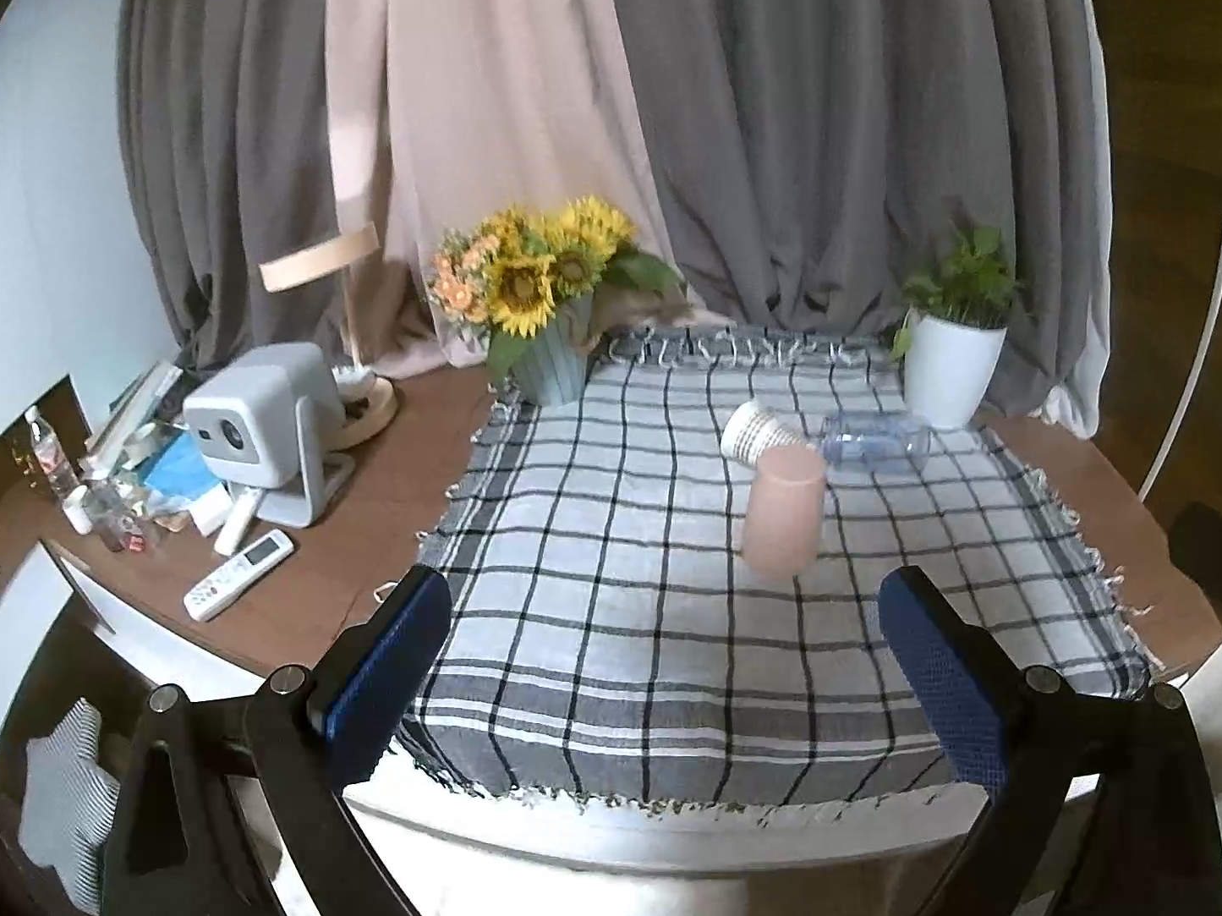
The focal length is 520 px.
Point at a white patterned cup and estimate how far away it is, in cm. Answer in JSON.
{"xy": [753, 430], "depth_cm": 55.6}
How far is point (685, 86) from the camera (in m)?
0.592
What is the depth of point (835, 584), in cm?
43.8
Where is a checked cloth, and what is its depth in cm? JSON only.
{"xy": [616, 655], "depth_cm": 38.7}
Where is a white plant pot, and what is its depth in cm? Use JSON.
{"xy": [950, 362], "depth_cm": 58.9}
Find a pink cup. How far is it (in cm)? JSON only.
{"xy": [780, 534], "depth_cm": 43.2}
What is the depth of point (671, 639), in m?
0.399
